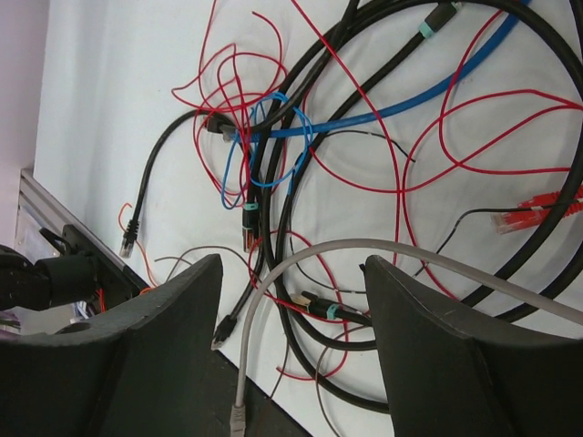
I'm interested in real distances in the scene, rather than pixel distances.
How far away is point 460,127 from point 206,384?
329 millimetres

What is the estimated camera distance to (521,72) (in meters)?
0.19

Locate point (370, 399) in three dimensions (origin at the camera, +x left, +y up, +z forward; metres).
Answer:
(-0.055, -0.130, 0.258)

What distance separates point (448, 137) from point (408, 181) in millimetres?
36

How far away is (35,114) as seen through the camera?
608mm

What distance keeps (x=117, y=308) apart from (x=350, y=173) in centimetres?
19.5

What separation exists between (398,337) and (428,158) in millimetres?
153

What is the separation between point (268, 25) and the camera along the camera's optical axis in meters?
0.29

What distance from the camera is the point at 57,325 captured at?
58.7 centimetres

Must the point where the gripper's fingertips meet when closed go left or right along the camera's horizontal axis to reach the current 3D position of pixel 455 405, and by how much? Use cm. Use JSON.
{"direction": "right", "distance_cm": 3.1}

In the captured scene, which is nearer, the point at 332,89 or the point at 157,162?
the point at 332,89

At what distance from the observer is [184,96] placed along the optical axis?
35.9cm

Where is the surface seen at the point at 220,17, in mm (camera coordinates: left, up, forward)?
(68, 186, 323)

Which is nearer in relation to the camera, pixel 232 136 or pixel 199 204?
pixel 232 136

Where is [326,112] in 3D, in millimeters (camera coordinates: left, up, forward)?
(-23, 81, 264)

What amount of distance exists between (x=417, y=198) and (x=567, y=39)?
0.359ft

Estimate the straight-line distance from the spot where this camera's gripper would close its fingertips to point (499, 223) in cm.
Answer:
11.9

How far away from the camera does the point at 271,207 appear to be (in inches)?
11.84

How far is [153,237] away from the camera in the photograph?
16.00 inches

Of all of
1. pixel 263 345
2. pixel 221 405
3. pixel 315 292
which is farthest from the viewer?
pixel 221 405

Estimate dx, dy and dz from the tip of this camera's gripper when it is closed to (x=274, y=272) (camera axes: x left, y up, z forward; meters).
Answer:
(0.014, -0.021, 0.112)

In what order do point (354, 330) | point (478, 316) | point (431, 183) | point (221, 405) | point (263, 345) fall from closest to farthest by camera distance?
point (478, 316) → point (431, 183) → point (354, 330) → point (263, 345) → point (221, 405)

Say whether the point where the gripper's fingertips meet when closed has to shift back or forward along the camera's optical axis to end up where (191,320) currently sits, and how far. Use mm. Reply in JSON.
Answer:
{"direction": "back", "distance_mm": 45}

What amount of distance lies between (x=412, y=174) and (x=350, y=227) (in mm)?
58

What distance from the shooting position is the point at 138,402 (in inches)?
2.79

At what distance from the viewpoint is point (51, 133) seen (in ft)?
1.83

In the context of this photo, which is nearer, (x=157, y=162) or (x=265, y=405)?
(x=265, y=405)
